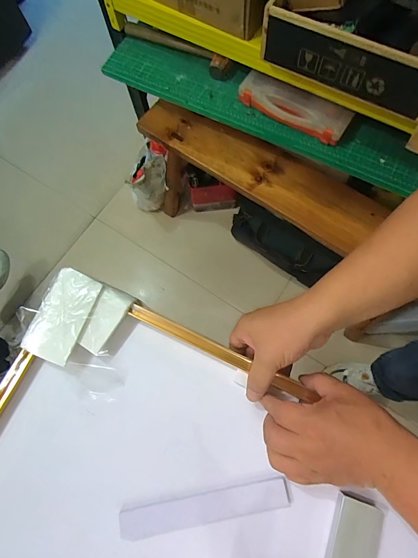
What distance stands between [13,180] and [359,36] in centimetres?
137.8

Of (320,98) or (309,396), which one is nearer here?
(309,396)

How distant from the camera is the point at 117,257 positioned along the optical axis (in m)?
1.279

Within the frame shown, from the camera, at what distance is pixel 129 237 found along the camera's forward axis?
1331 mm

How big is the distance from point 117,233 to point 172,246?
245mm

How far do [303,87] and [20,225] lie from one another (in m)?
1.184

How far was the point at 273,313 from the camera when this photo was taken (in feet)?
1.168

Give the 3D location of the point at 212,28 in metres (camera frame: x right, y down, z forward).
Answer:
(0.007, -0.552, 0.711)

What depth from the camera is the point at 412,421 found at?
1.083 metres

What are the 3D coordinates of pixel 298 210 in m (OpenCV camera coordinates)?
(0.240, -0.182, 0.866)

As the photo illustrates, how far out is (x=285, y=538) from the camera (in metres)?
0.352

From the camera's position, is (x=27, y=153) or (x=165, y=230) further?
(x=27, y=153)

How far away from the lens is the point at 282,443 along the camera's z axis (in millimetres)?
322

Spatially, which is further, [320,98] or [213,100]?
[213,100]

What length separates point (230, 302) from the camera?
1.243 m

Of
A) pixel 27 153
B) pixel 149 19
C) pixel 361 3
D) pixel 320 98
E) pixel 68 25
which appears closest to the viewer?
pixel 361 3

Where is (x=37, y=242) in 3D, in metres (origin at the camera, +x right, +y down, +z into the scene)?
(-0.712, -0.149, 1.336)

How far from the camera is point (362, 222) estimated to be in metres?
0.836

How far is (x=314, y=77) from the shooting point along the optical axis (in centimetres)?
63.7

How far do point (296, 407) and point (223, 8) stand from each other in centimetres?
76.3

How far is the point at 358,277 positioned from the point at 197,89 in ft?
2.323

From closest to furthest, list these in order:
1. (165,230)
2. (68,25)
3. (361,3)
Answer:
1. (361,3)
2. (165,230)
3. (68,25)

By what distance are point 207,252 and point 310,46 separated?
0.779 meters
